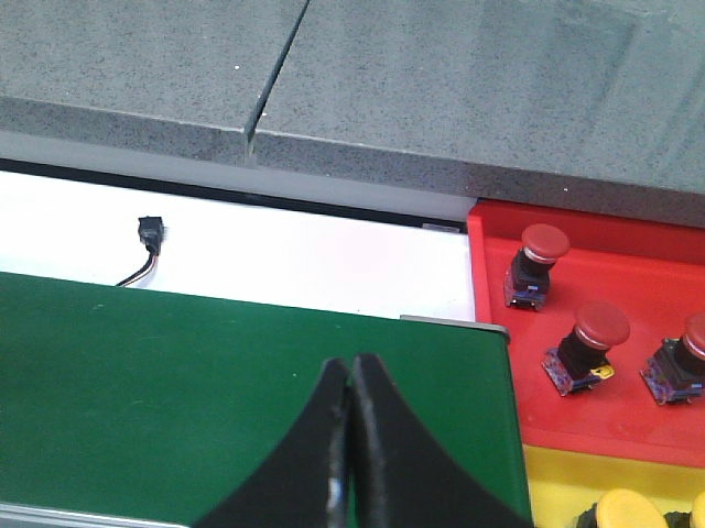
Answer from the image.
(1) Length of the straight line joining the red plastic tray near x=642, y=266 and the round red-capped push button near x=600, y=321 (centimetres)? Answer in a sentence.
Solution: The segment joining the red plastic tray near x=642, y=266 and the round red-capped push button near x=600, y=321 has a length of 19.3 centimetres.
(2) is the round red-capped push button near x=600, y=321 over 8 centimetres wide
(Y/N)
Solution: N
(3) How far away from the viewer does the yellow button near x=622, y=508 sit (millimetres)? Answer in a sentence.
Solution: From the lens, the yellow button near x=622, y=508 is about 296 millimetres away.
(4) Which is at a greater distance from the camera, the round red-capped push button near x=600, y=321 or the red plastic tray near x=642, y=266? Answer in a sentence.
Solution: Of the round red-capped push button near x=600, y=321 and the red plastic tray near x=642, y=266, the more remote from the camera is the red plastic tray.
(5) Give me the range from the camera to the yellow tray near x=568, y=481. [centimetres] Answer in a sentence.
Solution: The camera is separated from the yellow tray near x=568, y=481 by 37.7 centimetres.
